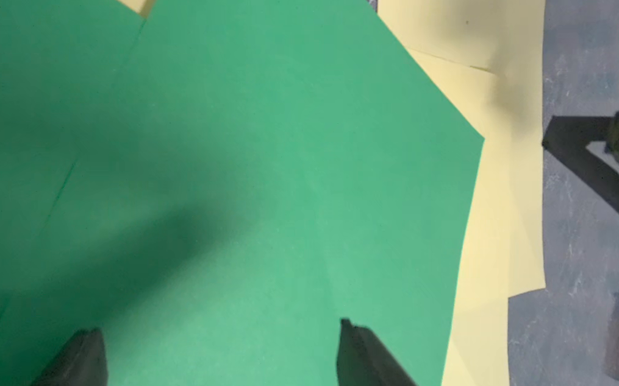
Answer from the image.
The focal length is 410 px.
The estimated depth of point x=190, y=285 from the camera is 113mm.
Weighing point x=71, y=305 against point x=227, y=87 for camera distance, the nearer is point x=71, y=305.
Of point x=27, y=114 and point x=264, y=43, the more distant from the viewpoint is point x=264, y=43.
